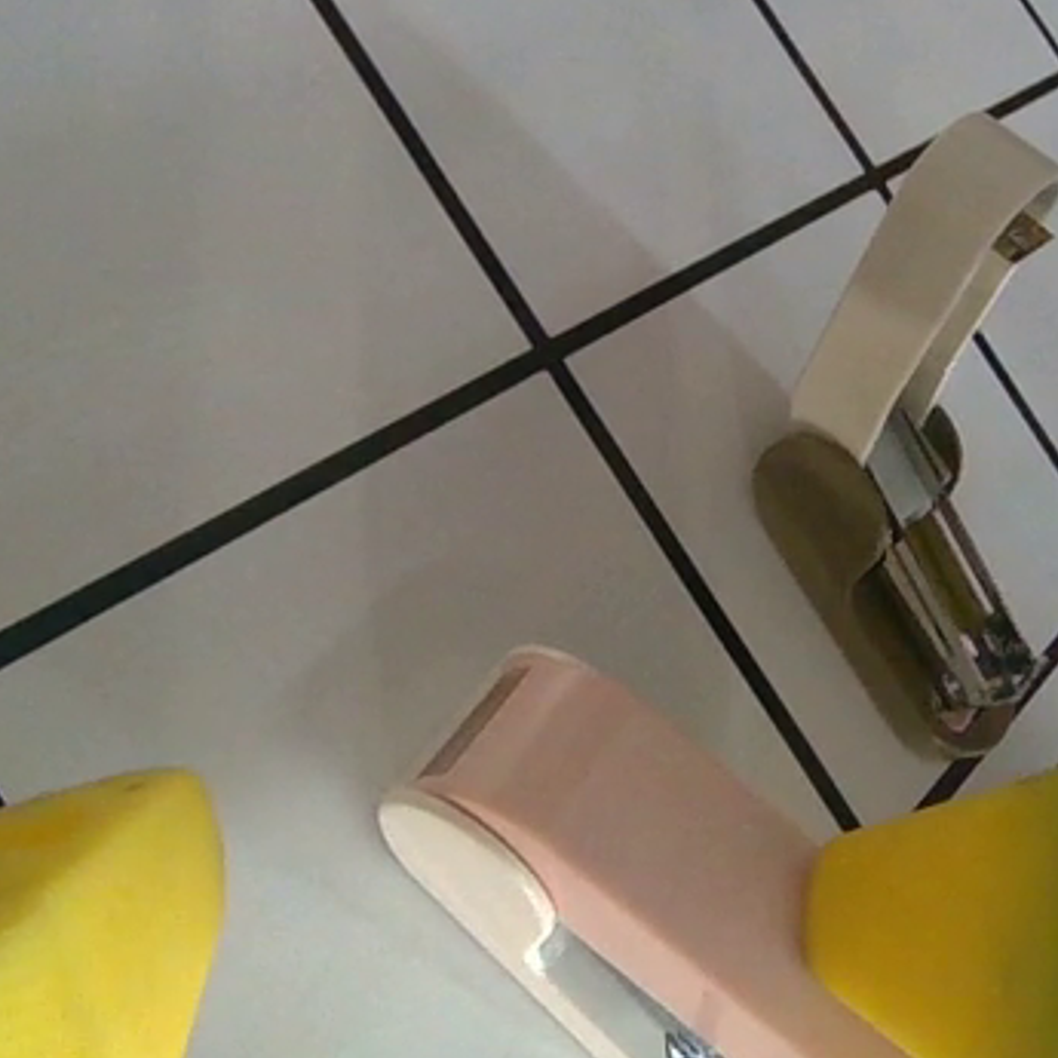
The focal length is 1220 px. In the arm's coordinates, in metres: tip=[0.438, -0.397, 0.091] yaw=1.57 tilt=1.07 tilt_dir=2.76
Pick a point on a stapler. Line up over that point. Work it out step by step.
Stapler: pixel (851, 492)
Where the gripper would land: (342, 910)
Gap right in the image ≈ 0.067 m
Gap up in the image ≈ 0.064 m
Image right, in the arm's axes = (cos(yaw), sin(yaw)) = (cos(1.57), sin(1.57)) = (0.001, 1.000)
Image up, in the arm's axes = (-sin(yaw), cos(yaw)) = (-1.000, 0.001)
Move = gap right × image right + gap up × image up = 0.067 × (0.001, 1.000) + 0.064 × (-1.000, 0.001) = (-0.064, 0.067) m
New position = tip + move = (0.438, -0.397) + (-0.064, 0.067) = (0.374, -0.330) m
Distance to move = √((-0.064)² + 0.067²) = 0.093 m
Lined up before the move (within 0.02 m)? 0.093 ≥ 0.02, so no
